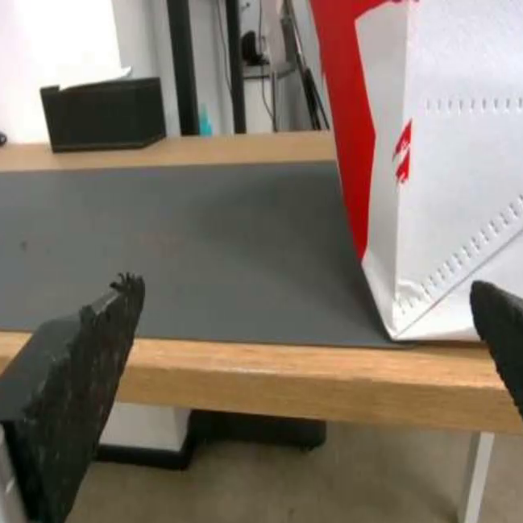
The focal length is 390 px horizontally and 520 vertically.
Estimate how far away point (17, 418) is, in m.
0.072
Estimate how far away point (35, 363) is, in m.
0.083
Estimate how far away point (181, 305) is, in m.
0.300
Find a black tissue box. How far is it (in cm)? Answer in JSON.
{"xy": [113, 114], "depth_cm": 75.4}
